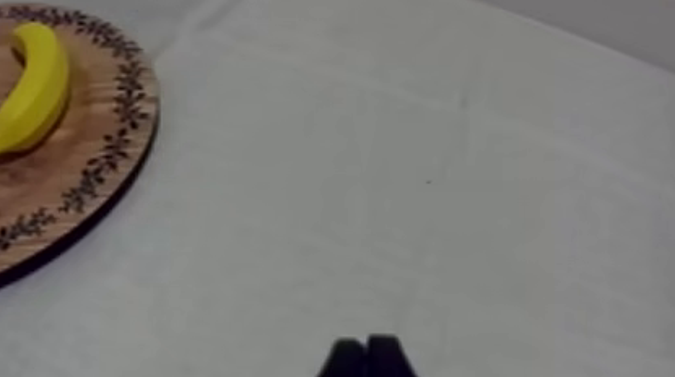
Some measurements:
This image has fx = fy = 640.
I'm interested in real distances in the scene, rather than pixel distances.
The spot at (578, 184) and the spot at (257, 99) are 9.2 in apart.
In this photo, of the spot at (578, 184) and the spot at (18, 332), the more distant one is the spot at (578, 184).
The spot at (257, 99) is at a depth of 17.2 in.
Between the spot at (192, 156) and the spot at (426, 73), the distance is 8.1 in.
